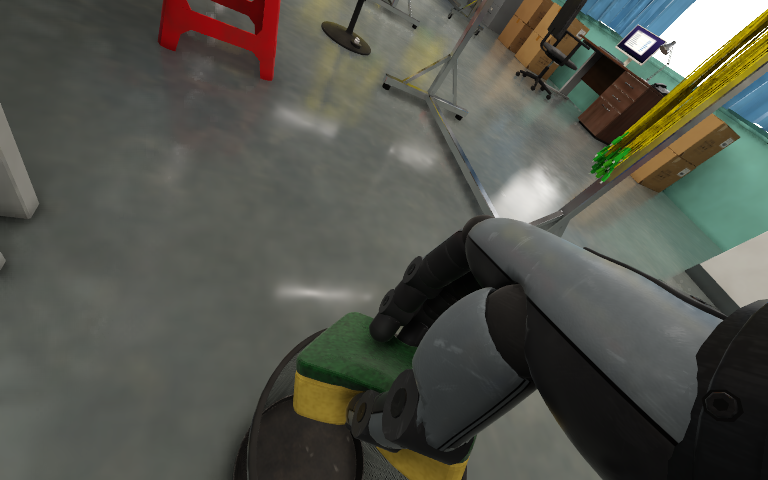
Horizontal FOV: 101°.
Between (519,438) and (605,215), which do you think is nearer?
(519,438)

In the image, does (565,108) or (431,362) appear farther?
(565,108)

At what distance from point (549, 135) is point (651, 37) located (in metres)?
2.705

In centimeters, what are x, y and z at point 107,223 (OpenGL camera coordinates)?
(-55.7, 3.3, -63.7)

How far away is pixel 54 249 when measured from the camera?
1.860 feet

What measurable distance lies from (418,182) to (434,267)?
3.915 ft

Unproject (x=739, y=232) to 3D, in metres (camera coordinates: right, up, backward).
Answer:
(3.857, 0.081, -3.425)

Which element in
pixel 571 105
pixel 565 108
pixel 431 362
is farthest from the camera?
pixel 571 105

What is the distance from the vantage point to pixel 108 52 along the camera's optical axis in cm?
92.8

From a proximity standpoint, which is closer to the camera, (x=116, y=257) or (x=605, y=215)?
(x=116, y=257)

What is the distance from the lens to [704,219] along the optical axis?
3681 mm

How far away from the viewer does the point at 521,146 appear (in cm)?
232.6

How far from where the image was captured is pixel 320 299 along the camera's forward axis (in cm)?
76.0

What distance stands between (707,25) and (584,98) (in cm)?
153.9

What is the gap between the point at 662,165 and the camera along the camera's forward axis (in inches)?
134.69

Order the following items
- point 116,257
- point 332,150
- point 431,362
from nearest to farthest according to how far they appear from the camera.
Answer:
point 431,362 < point 116,257 < point 332,150

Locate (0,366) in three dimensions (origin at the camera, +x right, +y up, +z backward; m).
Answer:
(-0.547, -0.181, -0.451)

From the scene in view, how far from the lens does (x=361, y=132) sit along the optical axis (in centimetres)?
134.2

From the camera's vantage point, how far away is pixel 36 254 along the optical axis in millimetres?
550

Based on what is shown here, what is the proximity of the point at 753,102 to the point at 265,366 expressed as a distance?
5.283 metres

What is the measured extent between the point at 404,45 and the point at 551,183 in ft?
5.101

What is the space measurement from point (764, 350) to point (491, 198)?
159.6 centimetres

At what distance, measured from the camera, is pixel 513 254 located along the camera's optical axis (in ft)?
0.305
